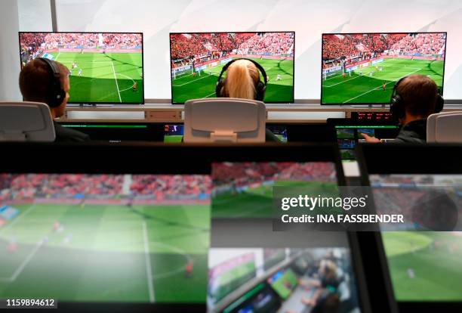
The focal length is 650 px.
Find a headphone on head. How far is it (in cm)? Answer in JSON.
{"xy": [401, 103], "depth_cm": 285.0}
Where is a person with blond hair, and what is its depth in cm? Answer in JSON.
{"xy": [244, 85], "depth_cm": 299.4}
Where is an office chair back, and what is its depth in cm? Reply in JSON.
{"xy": [224, 120], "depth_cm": 256.4}
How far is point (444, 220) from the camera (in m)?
1.596
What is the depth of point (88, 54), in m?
4.139
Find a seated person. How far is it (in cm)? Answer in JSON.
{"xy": [50, 93], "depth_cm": 293.3}
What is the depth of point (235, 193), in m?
1.580
